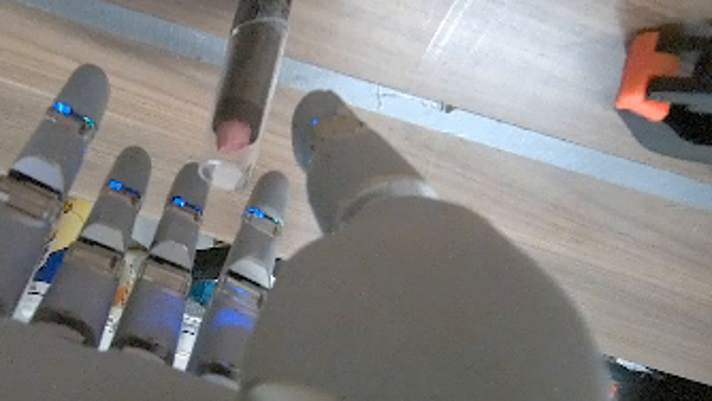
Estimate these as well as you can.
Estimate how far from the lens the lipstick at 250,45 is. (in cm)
The lipstick at 250,45 sits about 15.8 cm away.
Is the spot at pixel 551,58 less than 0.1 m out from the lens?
Nope.
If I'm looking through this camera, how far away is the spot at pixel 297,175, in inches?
12.1 in.
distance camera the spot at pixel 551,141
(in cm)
I'd estimate 25.3 cm.
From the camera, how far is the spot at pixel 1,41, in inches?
I'd estimate 8.5 in.
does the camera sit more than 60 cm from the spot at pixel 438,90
Nope.
